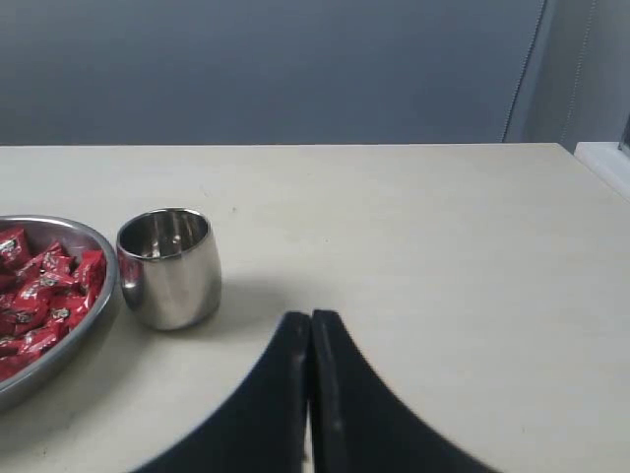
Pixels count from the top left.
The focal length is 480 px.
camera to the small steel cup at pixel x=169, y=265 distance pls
around 33.3 cm

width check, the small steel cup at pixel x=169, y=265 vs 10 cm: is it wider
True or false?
false

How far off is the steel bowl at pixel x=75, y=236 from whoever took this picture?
around 43.3 cm

